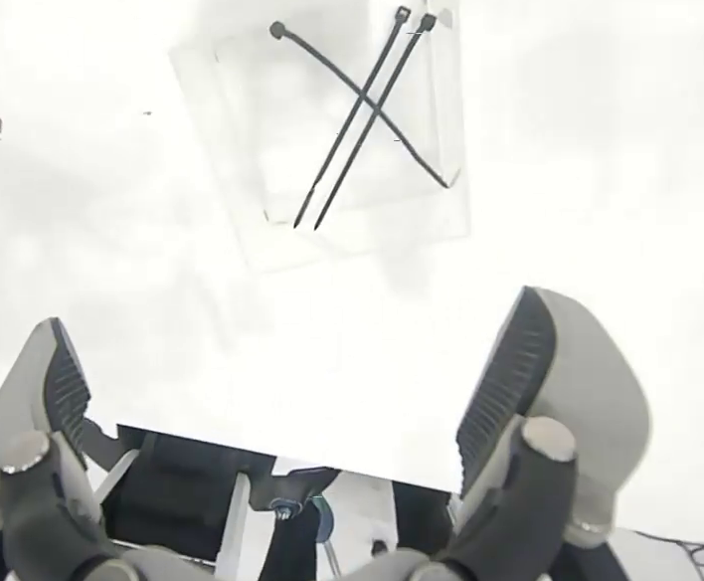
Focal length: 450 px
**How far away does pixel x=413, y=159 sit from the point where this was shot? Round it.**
8 inches.

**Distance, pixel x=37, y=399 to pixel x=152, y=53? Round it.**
6 inches.

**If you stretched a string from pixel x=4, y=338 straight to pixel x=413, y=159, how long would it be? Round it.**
11 inches.

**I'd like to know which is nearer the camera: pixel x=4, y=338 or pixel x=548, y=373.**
Pixel x=548, y=373.

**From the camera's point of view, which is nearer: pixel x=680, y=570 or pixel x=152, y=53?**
Pixel x=152, y=53.

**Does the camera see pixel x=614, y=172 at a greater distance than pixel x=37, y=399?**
Yes.

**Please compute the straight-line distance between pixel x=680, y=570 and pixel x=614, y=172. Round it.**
82 inches.

